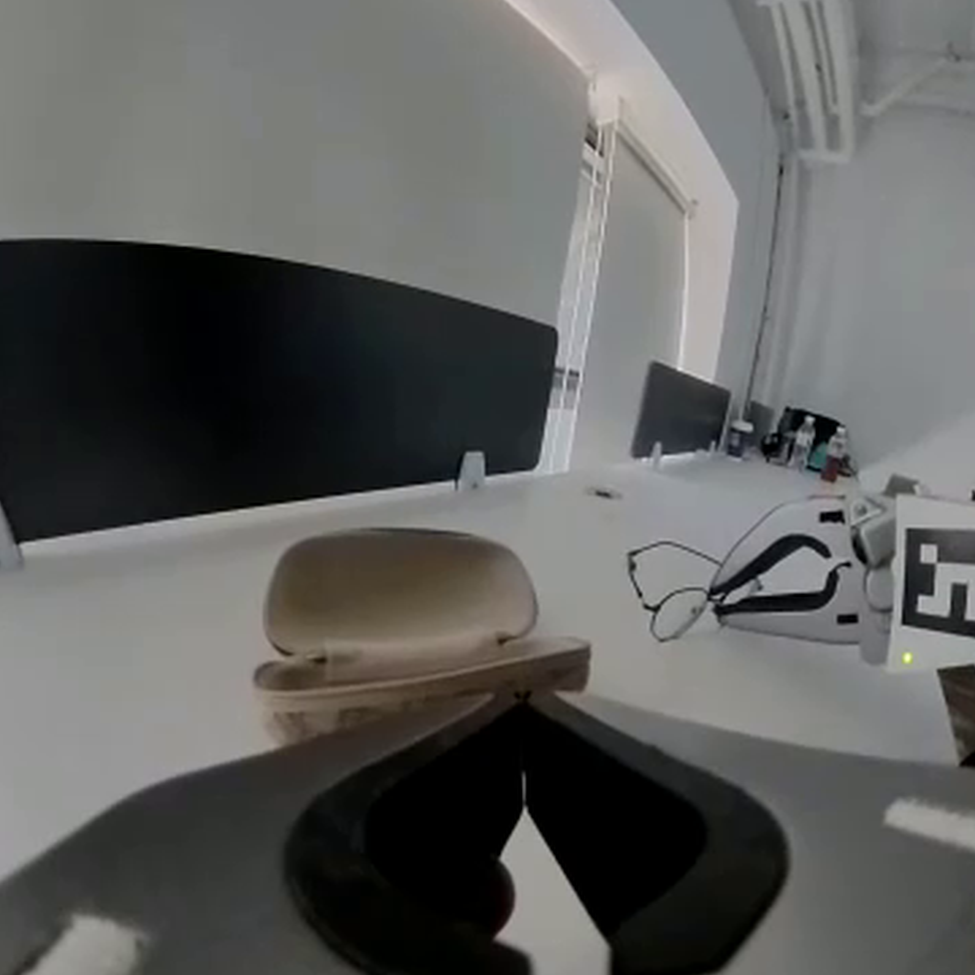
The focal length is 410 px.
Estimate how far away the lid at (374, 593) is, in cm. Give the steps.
True size ≈ 16.1 cm
Edge pixels: (269, 593), (534, 593)
Apparent size = 534 − 269 = 265 px
Depth = focal length × true size ÷ apparent size = 410 × 16.1 ÷ 265 = 24.9 cm
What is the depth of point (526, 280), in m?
0.818
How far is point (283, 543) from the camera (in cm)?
35.2
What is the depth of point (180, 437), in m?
0.299
